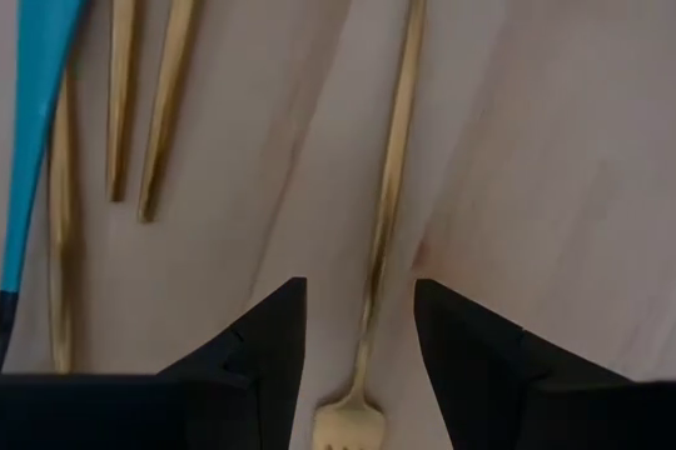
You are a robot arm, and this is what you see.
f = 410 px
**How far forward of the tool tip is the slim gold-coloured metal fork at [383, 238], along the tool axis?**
1 inch

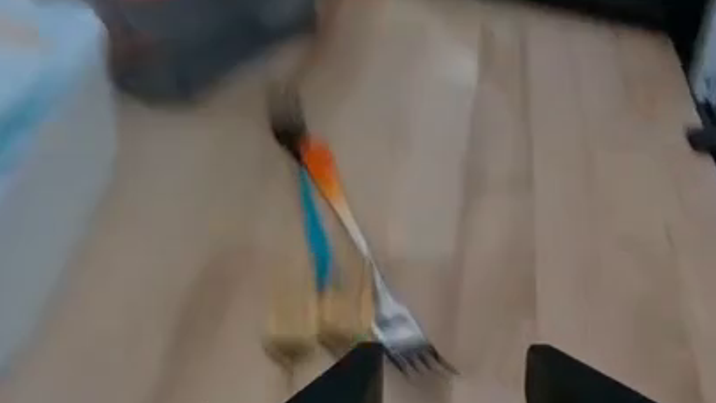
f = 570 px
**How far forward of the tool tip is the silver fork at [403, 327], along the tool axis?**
7 inches

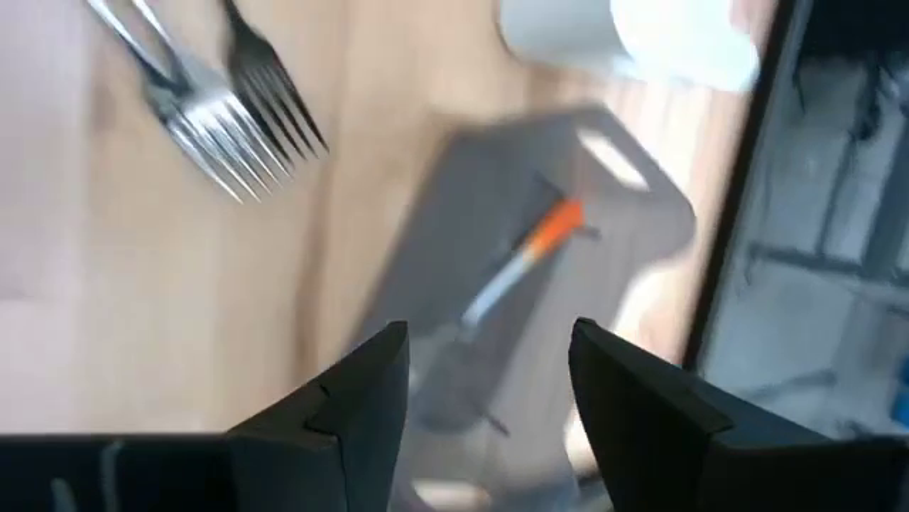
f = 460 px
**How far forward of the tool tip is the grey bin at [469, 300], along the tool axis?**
6 inches

